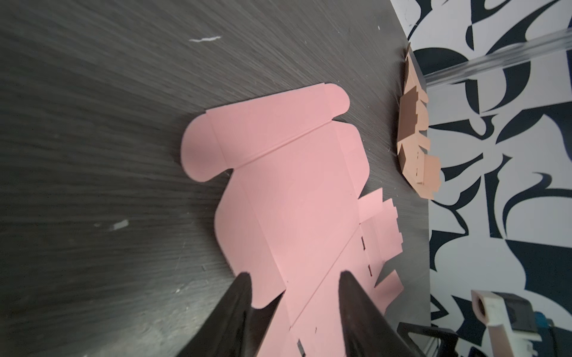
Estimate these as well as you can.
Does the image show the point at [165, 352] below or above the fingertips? below
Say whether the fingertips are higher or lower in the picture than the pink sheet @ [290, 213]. lower
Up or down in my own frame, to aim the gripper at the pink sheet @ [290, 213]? down
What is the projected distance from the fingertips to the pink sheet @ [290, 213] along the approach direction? 8.3 cm
